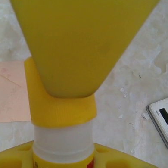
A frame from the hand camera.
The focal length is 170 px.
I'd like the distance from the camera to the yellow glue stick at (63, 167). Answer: 5.8cm
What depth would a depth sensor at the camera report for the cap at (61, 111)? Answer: 5.6cm
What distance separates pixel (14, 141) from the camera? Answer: 25.1cm
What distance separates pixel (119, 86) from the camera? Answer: 30.8cm
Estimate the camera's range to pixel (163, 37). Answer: 35.9cm
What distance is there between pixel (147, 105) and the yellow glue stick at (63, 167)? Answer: 26.7cm
